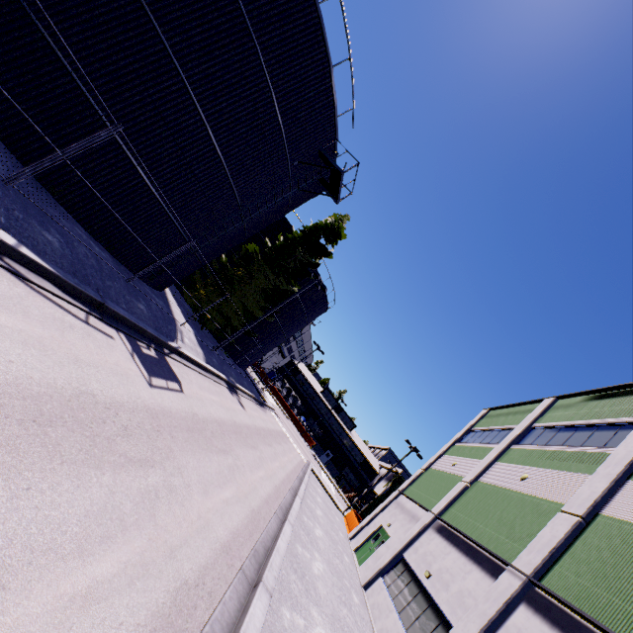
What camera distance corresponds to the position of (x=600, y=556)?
8430 mm

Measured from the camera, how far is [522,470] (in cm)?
1483

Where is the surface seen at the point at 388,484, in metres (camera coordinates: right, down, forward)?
(12.48, 29.17, 55.06)

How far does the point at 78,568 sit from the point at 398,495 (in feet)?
82.1

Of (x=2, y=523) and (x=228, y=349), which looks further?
(x=228, y=349)

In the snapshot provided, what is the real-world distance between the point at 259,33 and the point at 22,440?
577 inches

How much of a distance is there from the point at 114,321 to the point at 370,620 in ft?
48.9

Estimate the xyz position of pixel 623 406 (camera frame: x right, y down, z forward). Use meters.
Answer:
(13.09, 3.86, 13.49)

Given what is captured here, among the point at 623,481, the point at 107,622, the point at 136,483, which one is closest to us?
the point at 107,622

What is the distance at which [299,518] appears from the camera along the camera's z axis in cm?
1474

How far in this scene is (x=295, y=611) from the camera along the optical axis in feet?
25.6

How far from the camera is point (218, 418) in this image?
12289 mm

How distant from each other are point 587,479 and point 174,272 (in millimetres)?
20124

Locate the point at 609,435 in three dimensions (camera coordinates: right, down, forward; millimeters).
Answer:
(11792, 4792, 12727)

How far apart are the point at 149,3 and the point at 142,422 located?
13.0 meters

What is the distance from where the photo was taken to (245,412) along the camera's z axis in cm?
1920

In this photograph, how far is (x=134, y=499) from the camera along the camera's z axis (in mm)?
4723

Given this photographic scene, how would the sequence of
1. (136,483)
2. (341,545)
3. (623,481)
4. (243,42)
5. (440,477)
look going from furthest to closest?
(440,477)
(341,545)
(243,42)
(623,481)
(136,483)

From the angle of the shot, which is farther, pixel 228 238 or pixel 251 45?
pixel 228 238

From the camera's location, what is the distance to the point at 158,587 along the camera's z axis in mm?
4047

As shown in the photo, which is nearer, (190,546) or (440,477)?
(190,546)

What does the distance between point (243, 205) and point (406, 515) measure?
20.7m

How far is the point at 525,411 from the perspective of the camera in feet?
67.8
